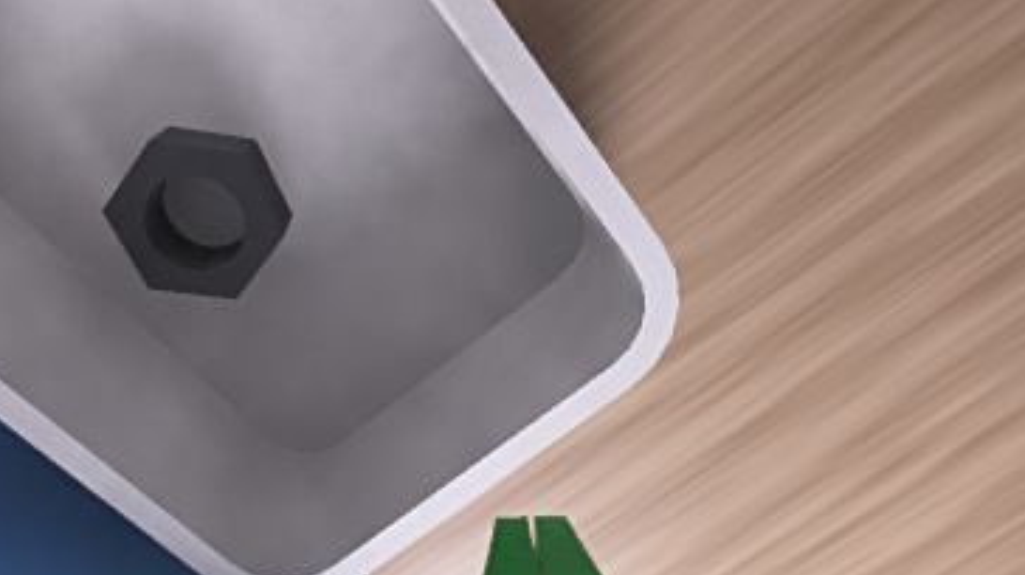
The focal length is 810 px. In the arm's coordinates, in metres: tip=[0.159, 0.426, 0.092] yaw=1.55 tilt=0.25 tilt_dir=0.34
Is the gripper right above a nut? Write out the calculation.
Nut: pixel (167, 243)
Where the gripper would land: (472, 309)
Offset right in the image ~ -0.082 m
Offset up in the image ~ 0.028 m
Image right, in the arm's axes = (cos(yaw), sin(yaw)) = (cos(1.55), sin(1.55)) = (0.021, 1.000)
Image up, in the arm's axes = (-sin(yaw), cos(yaw)) = (-1.000, 0.021)
Move = offset right * image right + offset up * image up = -0.082 * (0.021, 1.000) + 0.028 * (-1.000, 0.021) = (-0.030, -0.081) m
Target = tip + move = (0.159, 0.426) + (-0.030, -0.081) = (0.129, 0.345) m
Distance to move = sqrt((-0.030)**2 + (-0.081)**2) = 0.086 m
Lined up (within 0.02 m)? 0.086 >= 0.02, so no
